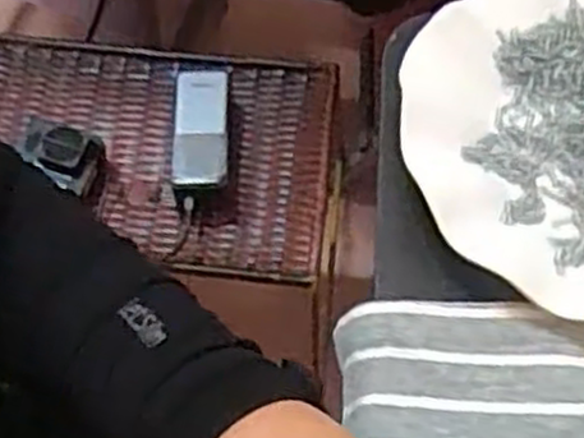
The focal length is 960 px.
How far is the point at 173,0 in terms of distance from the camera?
1.378 metres

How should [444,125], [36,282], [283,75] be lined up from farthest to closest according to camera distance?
[283,75], [444,125], [36,282]

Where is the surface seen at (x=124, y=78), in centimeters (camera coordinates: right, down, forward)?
(-17.3, -14.5, 99.8)

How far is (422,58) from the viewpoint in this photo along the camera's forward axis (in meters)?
0.428

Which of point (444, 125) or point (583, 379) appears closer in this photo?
point (583, 379)

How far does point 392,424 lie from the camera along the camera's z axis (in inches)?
14.74

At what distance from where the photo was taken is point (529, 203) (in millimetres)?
418

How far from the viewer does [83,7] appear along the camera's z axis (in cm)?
112.4

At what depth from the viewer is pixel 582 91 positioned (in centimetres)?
44.2

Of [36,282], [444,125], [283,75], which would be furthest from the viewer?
[283,75]

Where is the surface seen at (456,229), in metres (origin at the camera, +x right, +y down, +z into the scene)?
(0.067, 0.004, 0.396)

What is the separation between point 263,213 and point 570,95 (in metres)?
0.522

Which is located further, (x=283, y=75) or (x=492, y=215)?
(x=283, y=75)

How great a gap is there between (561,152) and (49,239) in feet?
0.737

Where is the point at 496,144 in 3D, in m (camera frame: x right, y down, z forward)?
(0.091, -0.033, 0.435)

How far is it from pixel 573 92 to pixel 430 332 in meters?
0.137

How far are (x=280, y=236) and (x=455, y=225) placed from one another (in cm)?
54.2

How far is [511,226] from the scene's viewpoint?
40.9 centimetres

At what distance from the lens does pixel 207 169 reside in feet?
2.895

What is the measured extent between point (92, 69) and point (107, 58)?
0.022 m

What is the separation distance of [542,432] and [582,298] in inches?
2.26

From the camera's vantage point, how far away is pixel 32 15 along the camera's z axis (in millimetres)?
1155
